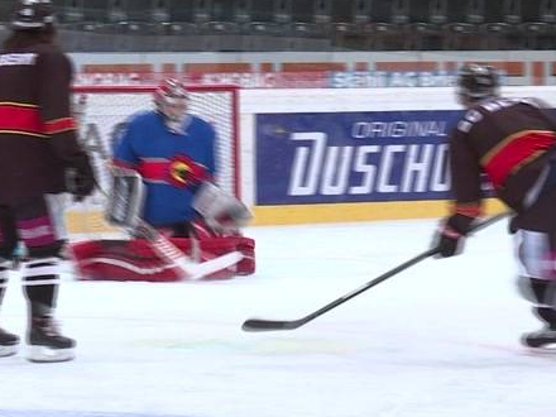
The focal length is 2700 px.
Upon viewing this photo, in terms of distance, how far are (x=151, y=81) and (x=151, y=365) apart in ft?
35.7

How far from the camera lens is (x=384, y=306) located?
1178 centimetres

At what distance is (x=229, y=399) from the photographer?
7.65 meters

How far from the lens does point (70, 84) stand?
8498mm

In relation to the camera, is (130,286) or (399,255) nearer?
(130,286)

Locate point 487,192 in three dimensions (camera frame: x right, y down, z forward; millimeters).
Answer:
(763, -58, 9873)

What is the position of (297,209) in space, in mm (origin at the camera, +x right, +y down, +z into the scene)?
(145, 5, 19989)

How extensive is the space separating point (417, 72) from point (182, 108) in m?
8.05

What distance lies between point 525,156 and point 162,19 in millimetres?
18809

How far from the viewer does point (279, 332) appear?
1015cm

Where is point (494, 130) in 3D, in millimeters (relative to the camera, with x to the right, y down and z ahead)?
(708, -254, 8840)

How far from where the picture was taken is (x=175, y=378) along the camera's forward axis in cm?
829

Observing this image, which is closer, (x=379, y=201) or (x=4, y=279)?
(x=4, y=279)

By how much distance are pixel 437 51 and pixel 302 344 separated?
1843 cm

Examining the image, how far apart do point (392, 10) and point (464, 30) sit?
957mm

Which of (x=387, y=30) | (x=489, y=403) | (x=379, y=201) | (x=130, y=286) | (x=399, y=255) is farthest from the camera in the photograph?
(x=387, y=30)

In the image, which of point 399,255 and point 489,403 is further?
point 399,255

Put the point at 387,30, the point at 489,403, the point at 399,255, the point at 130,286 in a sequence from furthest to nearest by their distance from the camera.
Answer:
the point at 387,30 > the point at 399,255 > the point at 130,286 > the point at 489,403

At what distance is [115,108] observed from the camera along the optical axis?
17172mm

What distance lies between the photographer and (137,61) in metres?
22.8

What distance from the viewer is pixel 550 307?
29.5ft

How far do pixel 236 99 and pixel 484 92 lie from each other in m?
9.27

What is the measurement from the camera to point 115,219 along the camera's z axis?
13.8 metres
